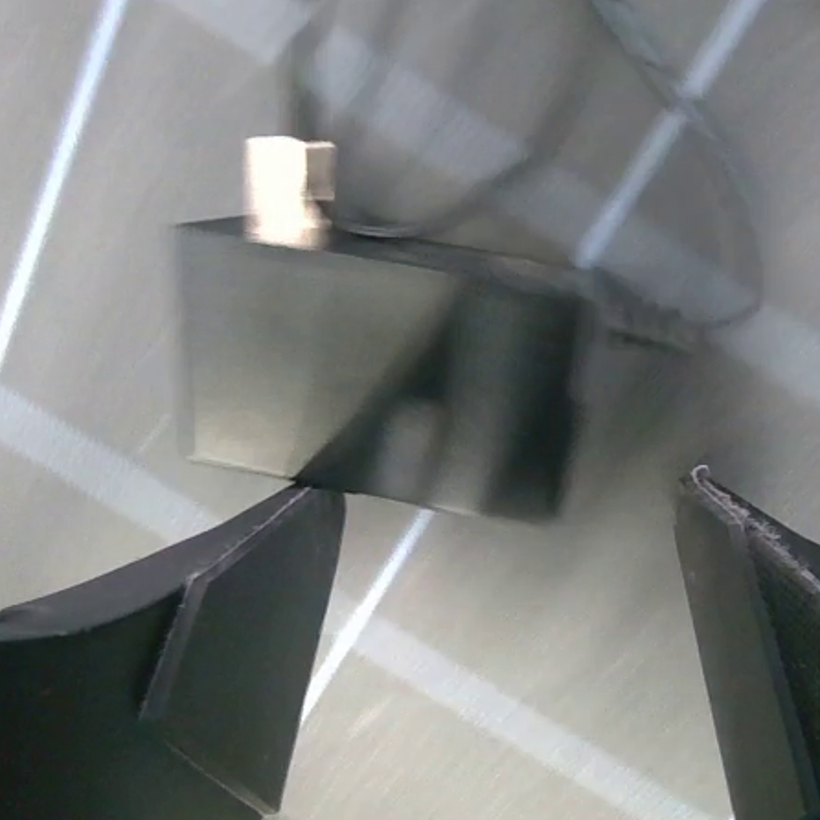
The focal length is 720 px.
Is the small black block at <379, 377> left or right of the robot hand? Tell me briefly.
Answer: Left, as far as I can tell.
